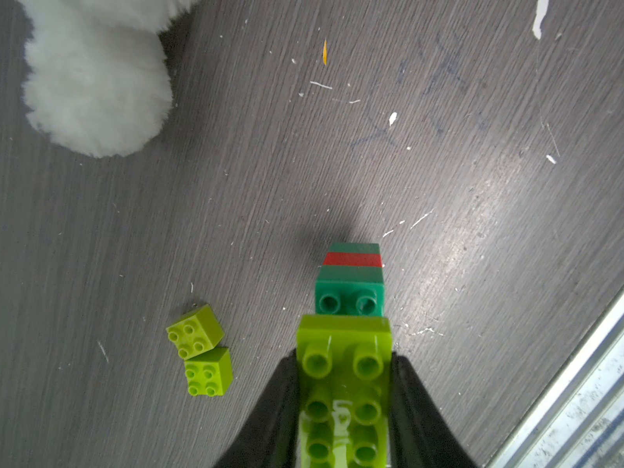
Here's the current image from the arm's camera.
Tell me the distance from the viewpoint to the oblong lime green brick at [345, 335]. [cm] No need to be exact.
approx. 8 centimeters
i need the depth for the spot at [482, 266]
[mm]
approx. 193 millimeters
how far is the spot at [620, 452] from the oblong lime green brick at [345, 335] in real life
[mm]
approx. 323 millimeters
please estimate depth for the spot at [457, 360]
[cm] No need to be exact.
approx. 22 centimeters
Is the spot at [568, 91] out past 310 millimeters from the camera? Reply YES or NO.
NO
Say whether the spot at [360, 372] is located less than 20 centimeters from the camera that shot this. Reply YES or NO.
YES
